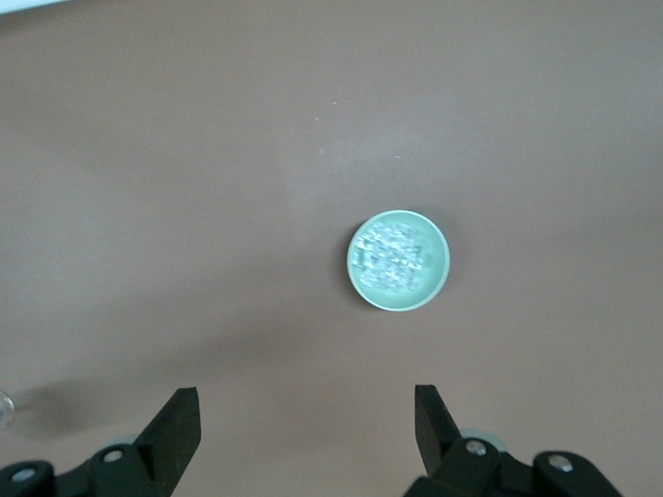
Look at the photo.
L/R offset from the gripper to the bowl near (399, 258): 10.6 cm right
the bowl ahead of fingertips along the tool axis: 39.8 cm
